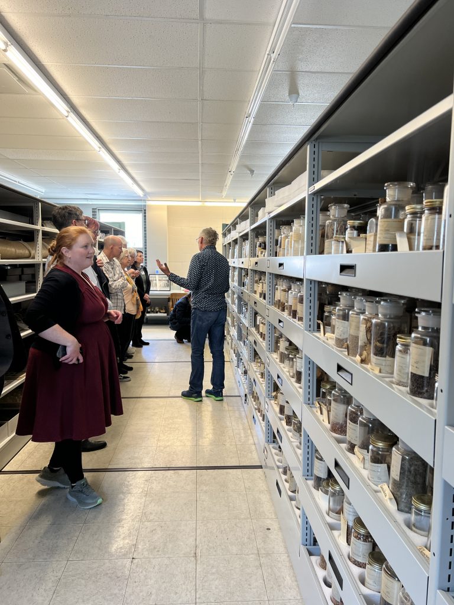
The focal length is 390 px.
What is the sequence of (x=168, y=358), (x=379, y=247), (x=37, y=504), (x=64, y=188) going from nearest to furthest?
(x=379, y=247) → (x=37, y=504) → (x=168, y=358) → (x=64, y=188)

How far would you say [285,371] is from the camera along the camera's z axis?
7.34 feet

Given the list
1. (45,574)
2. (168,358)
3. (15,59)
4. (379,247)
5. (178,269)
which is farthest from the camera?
(178,269)

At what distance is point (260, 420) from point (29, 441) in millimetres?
1861

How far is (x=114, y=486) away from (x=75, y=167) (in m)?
5.63

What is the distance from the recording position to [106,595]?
1.68 meters

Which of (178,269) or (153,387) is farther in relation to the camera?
(178,269)

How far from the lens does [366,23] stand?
8.48ft

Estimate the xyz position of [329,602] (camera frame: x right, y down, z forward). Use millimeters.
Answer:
(359, 1052, 1366)

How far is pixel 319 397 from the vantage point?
178 centimetres

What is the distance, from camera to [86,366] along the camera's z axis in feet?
7.04

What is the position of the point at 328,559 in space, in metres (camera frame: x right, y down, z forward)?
(0.36, 0.90, 1.37)

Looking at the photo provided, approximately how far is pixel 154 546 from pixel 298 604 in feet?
2.45

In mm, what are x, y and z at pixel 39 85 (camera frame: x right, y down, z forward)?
(-1677, -1936, 3488)

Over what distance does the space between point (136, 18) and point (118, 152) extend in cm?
335

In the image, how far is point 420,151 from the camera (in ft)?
3.76

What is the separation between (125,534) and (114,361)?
948 millimetres

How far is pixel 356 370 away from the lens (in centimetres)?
117

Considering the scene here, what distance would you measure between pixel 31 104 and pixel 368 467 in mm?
4485

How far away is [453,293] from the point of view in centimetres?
72

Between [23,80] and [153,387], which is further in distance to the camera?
[153,387]

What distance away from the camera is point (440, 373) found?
762 mm

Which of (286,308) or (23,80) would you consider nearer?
(286,308)
